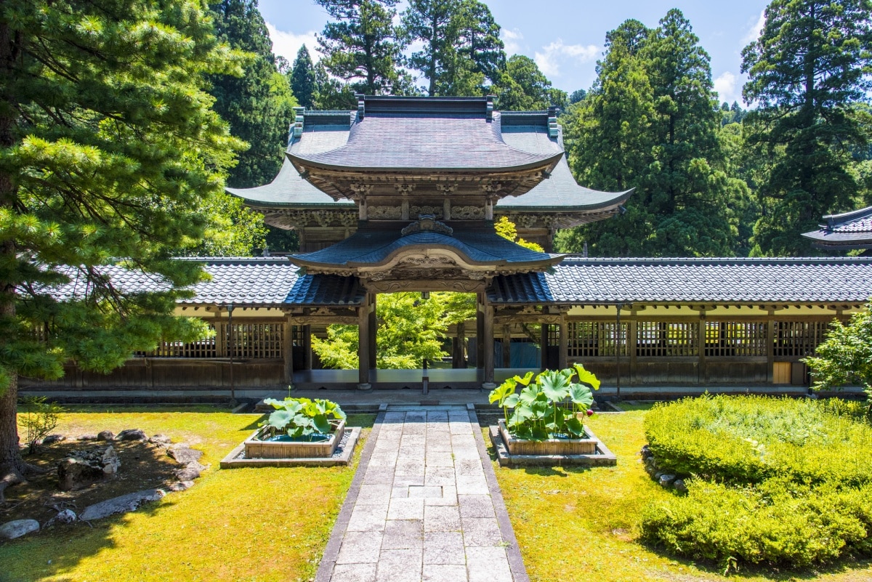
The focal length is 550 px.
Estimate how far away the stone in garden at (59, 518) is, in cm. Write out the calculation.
Edges: (45, 523), (77, 519)
True span: about 41.4 cm
Span in the image = sqrt((77 - 45)^2 + (523 - 519)^2) = 32 px
Distance = focal length * true span / span in the image = 550 * 41.4 / 32 = 711.6 cm
